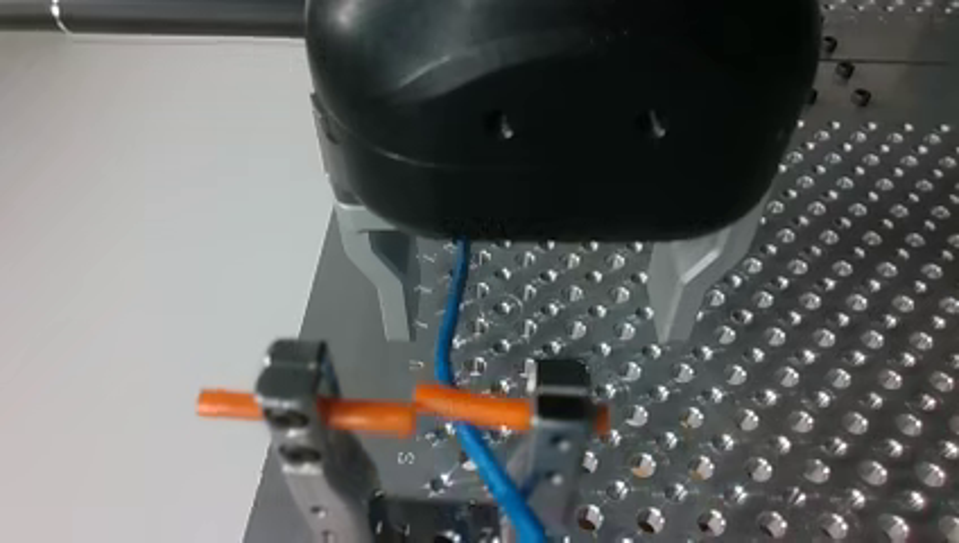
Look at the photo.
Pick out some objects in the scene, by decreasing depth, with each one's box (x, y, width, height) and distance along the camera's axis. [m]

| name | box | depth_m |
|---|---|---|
| metal clamp fixture | [256, 339, 119, 204] | 0.073 |
| orange rod | [197, 389, 65, 32] | 0.068 |
| metal clamp fixture | [527, 360, 70, 176] | 0.061 |

